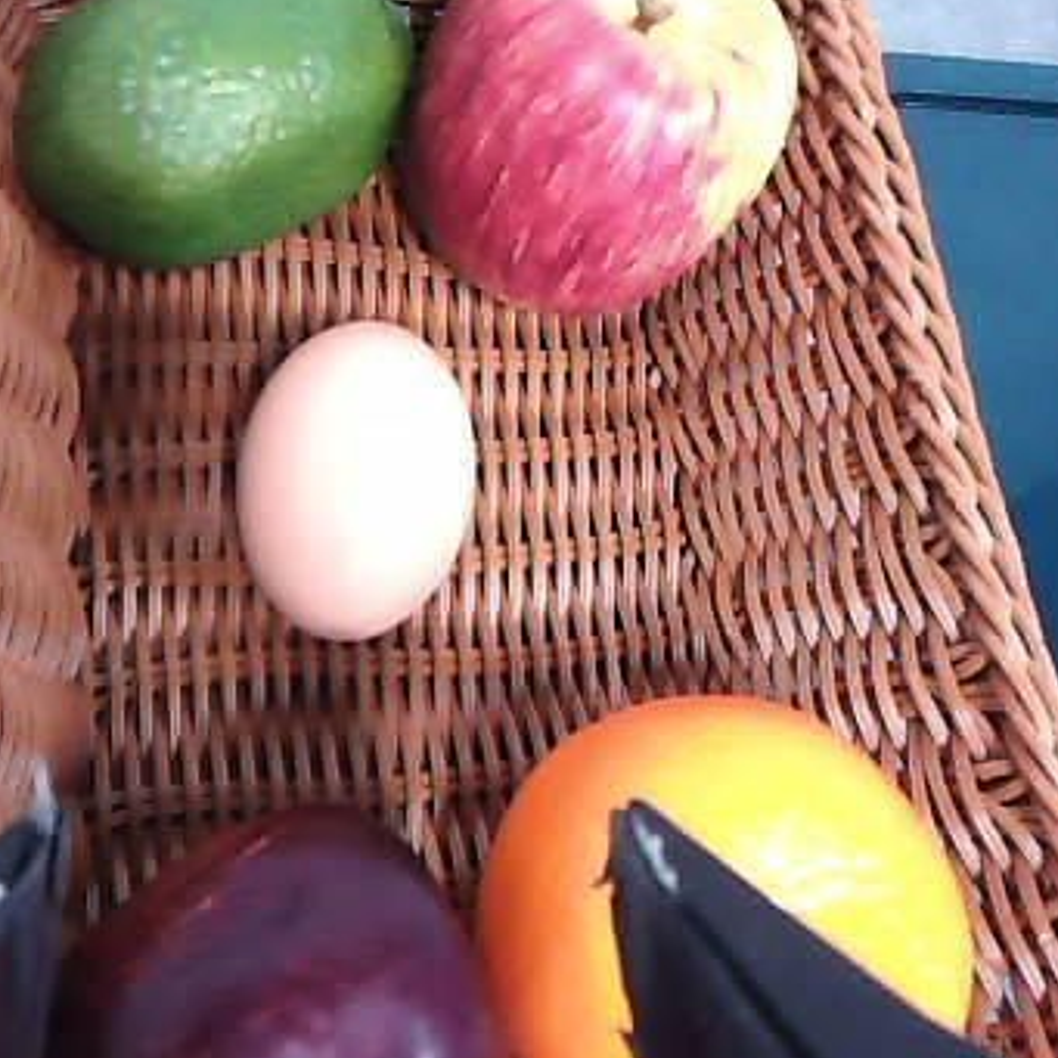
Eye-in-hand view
teleop here, will the egg fit between the pads at 4.1 in open?
Yep.
Which is farther from the spot the photo was taken from, the wicker basket or the red-yellow apple at 603,110?
The wicker basket.
